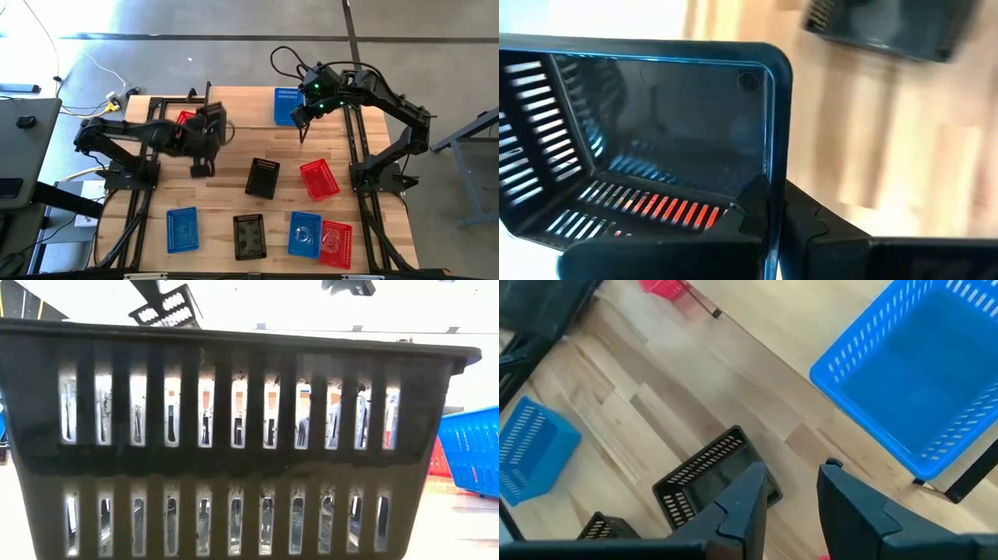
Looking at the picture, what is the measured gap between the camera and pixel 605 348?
0.58m

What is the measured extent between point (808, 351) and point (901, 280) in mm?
100

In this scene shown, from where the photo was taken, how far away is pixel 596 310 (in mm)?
598

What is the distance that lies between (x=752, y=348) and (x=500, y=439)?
452 millimetres

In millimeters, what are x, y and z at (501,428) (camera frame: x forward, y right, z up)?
(636, -492, -15)

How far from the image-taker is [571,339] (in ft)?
2.00

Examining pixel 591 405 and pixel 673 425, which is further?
pixel 591 405

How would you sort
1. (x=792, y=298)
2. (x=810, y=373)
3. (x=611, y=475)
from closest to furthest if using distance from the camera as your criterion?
(x=810, y=373)
(x=792, y=298)
(x=611, y=475)

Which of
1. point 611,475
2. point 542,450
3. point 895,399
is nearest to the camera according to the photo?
point 895,399

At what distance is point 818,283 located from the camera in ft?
1.00

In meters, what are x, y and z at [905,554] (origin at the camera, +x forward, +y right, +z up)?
(0.052, 0.027, -0.023)

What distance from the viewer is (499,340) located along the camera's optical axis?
67.0 centimetres

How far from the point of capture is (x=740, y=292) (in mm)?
332

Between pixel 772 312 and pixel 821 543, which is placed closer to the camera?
pixel 772 312

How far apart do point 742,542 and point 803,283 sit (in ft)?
1.00

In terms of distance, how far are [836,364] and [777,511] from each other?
25.4cm

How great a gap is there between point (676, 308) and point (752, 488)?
517 mm

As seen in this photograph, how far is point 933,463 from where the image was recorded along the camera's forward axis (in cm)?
20.1

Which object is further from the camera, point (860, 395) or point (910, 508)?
point (910, 508)

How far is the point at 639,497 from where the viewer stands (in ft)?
1.66

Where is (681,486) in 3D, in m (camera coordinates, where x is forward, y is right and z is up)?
(0.472, -0.100, -0.101)

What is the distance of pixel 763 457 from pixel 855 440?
0.13m

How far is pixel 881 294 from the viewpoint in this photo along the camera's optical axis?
22.5 centimetres
